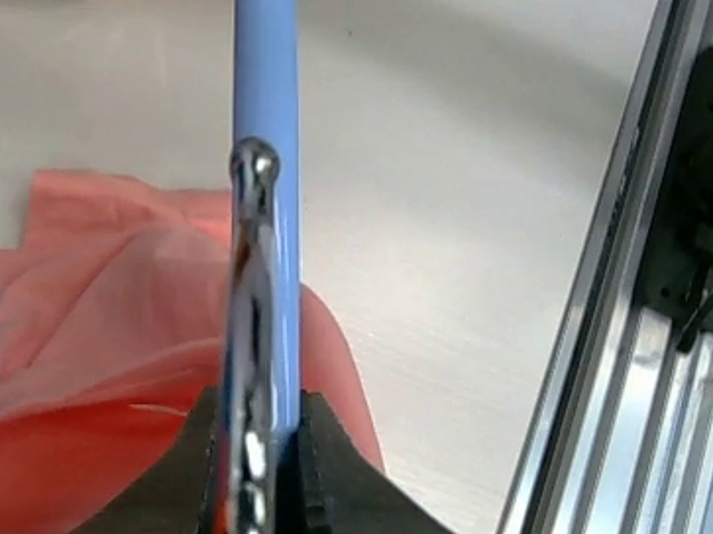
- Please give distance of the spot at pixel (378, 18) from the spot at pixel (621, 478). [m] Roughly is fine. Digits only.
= 0.32
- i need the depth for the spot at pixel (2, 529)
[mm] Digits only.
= 333
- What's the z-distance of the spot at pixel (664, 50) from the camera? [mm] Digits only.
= 561
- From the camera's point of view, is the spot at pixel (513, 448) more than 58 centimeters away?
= nope
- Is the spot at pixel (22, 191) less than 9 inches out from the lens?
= nope
